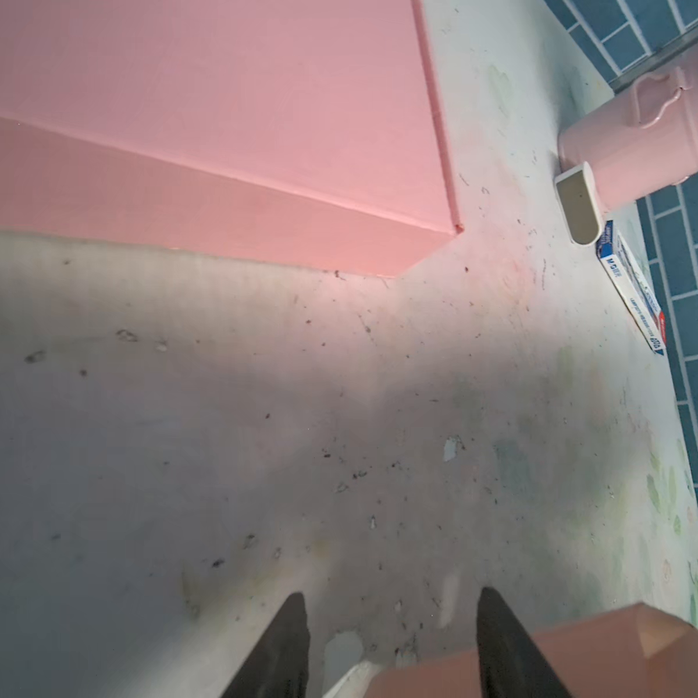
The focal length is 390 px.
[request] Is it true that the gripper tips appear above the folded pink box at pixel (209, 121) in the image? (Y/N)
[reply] N
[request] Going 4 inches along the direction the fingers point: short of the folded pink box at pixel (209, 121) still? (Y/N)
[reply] N
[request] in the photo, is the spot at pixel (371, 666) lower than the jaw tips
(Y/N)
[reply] Y
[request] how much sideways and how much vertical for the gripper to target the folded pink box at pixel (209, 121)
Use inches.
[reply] left by 1.7 inches; up by 3.9 inches
